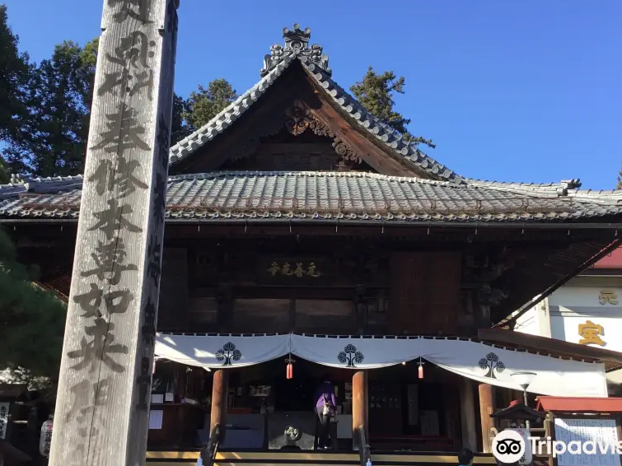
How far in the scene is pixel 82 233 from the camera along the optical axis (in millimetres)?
2621

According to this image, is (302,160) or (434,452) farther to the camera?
(302,160)

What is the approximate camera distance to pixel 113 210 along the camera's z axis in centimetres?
262

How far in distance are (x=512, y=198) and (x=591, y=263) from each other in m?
1.87

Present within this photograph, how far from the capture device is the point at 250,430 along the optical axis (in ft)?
37.3

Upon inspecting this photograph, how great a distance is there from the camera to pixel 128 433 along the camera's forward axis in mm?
2286

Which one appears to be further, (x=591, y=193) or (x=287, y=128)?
(x=287, y=128)

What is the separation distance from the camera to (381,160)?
11.3m

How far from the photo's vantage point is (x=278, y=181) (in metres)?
10.6

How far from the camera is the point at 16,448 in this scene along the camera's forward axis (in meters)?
7.94

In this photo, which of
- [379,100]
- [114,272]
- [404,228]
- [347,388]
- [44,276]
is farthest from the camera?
[379,100]

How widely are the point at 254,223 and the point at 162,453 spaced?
12.6ft

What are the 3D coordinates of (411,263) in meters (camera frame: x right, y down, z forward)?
(1.66, 0.51, 9.35)

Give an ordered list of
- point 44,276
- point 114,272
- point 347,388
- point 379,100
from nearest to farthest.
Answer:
point 114,272 → point 44,276 → point 347,388 → point 379,100

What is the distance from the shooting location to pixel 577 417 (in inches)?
336

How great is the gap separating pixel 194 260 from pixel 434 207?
403 cm

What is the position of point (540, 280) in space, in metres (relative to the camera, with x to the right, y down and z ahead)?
(4.42, 0.91, 10.98)

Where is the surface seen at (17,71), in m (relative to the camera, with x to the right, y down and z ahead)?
(-15.35, -8.47, 29.62)

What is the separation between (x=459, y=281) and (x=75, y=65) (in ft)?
97.1

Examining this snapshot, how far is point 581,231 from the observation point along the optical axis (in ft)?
27.6

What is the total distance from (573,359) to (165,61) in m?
8.82

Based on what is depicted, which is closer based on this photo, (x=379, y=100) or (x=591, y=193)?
(x=591, y=193)

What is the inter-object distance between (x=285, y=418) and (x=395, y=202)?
502 cm
